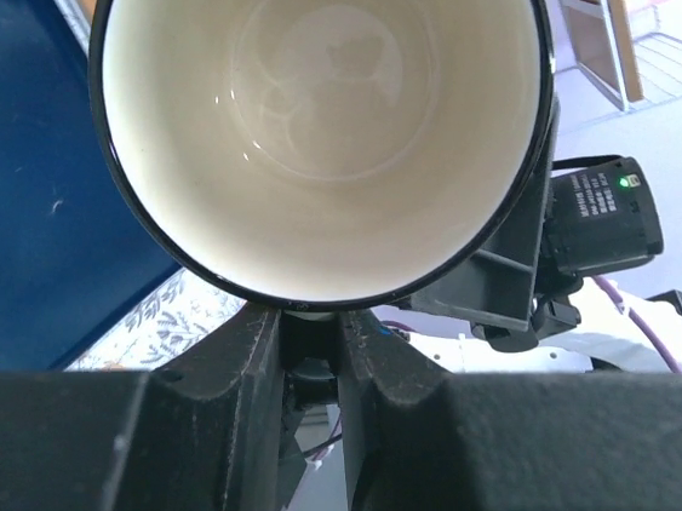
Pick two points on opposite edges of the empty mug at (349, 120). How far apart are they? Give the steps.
Actual span ≈ 9.2 cm
Edge pixels: (107, 120), (534, 120)
Apparent span = 534 - 107 = 427 px
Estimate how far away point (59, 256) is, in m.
0.359
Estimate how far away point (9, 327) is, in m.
0.313
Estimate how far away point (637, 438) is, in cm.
3.1
